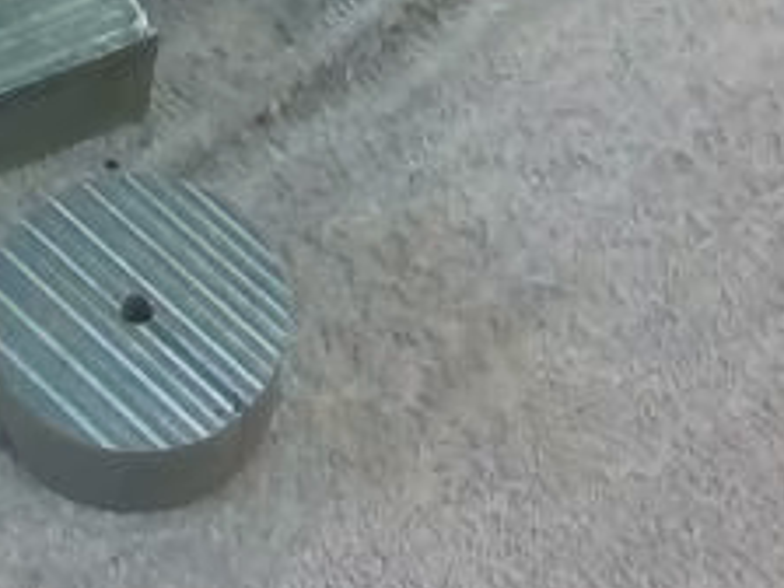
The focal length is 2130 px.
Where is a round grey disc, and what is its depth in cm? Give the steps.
Location: (141, 334)
Edge pixels: (109, 510), (156, 177)
Span in pixels = sqrt((156 - 109)^2 + (510 - 177)^2) = 336 px
Real span: about 5.5 cm
Depth = focal length * real span / span in pixels = 2130 * 5.5 / 336 = 34.9 cm
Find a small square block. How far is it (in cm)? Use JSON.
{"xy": [15, 29], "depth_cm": 36.4}
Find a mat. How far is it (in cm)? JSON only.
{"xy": [677, 176], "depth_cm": 38.6}
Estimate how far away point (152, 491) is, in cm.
34.7
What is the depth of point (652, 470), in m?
0.36
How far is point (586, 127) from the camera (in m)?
0.39
